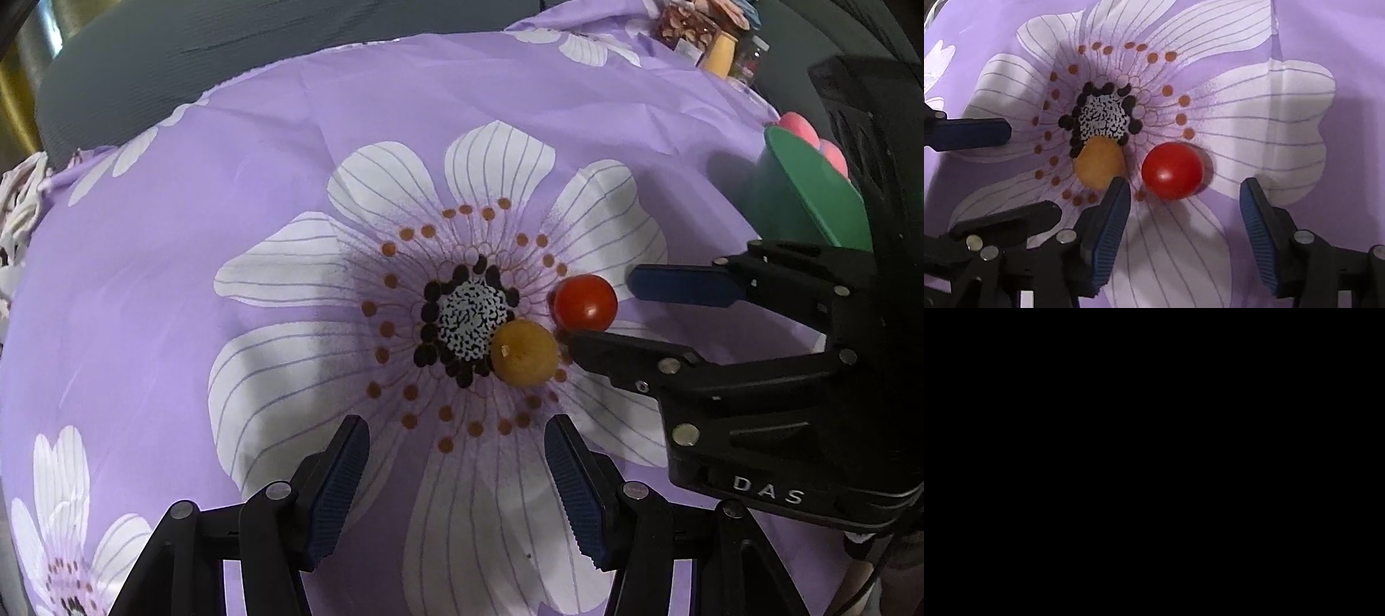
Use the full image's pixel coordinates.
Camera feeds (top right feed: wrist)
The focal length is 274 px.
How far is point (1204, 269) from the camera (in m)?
0.111
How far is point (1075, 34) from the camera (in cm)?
15.5
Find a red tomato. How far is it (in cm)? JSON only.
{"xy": [1173, 171], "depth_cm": 11.9}
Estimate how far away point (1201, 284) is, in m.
0.108
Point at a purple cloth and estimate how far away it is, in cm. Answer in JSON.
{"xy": [1343, 2], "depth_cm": 18.7}
